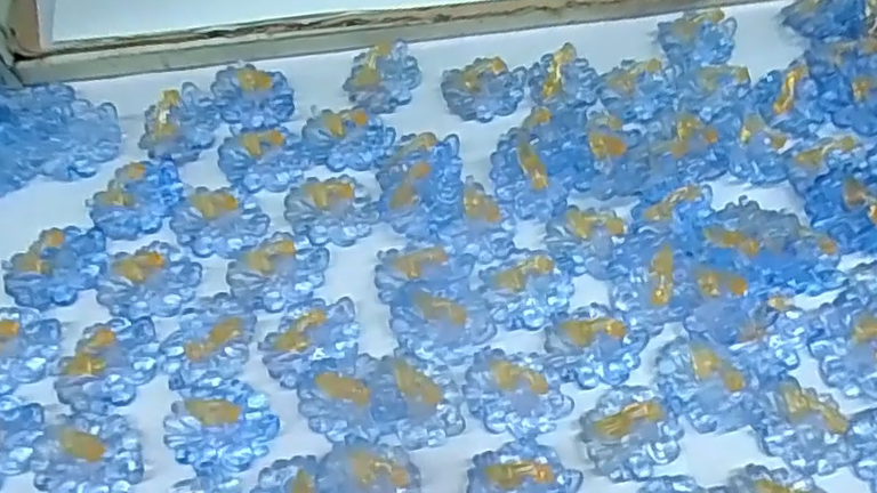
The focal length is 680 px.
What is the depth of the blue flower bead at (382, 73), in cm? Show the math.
Endpoints: (344, 82), (420, 82)
Real span ≈ 3.4 cm
Apparent span = 420 - 344 = 76 px
Distance = focal length × real span / apparent span = 680 × 3.4 / 76 = 30.4 cm
